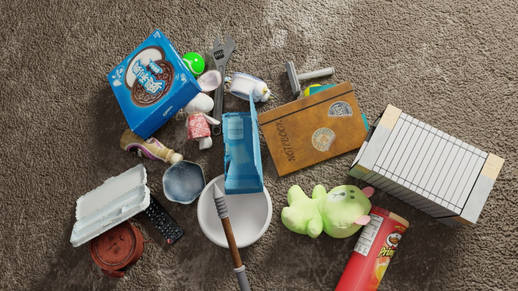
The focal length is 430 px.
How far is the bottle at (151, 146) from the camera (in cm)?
110.2
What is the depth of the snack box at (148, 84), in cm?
110.2
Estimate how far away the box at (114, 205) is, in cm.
105.3
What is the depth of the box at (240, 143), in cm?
99.6
